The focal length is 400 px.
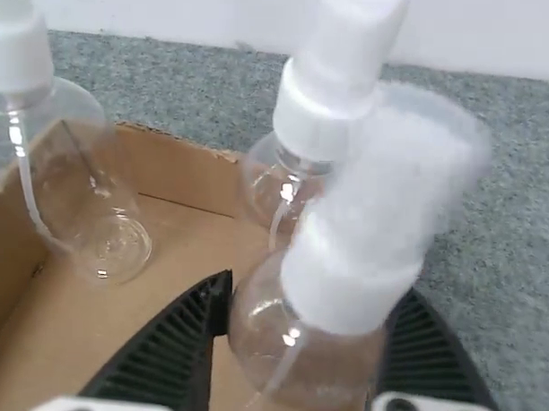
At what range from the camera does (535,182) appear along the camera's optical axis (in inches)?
12.82

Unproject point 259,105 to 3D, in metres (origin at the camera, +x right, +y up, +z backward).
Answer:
(-0.015, 0.099, -0.399)

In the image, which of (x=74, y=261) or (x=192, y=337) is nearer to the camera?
(x=192, y=337)

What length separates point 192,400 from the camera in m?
0.089

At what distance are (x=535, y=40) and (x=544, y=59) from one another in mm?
27

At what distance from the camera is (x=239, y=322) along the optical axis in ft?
0.379

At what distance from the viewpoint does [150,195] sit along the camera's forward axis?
1.005 ft

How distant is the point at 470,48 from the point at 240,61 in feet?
0.783

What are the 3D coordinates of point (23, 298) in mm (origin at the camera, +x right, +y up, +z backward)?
(-153, -57, -251)

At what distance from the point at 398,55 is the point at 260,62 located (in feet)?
0.494

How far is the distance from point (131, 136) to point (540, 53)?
0.406 meters

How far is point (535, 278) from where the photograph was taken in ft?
0.910

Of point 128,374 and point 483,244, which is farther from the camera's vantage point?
point 483,244

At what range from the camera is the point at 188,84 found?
0.404m

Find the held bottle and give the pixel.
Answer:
(303,349)

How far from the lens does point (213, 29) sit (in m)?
0.421

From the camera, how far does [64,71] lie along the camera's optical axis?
1.339 ft

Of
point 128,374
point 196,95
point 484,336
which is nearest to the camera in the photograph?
point 128,374
